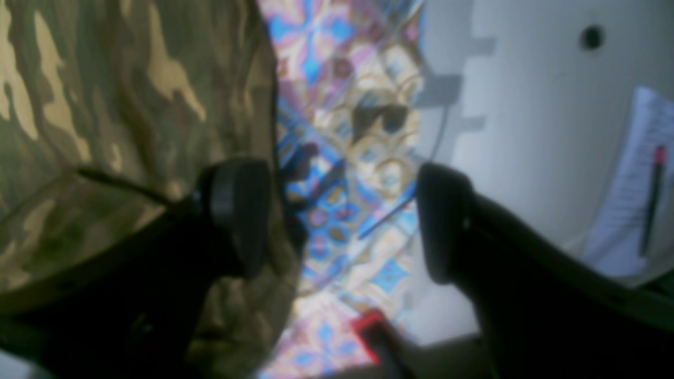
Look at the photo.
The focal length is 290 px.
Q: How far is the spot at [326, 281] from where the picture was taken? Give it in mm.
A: 241
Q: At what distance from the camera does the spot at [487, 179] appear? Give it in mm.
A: 259
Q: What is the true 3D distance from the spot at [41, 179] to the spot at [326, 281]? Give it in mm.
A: 199
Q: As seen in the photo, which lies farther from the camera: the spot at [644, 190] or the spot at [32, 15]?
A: spot at [644, 190]
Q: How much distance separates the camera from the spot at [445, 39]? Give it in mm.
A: 209
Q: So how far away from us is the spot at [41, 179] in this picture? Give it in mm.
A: 167
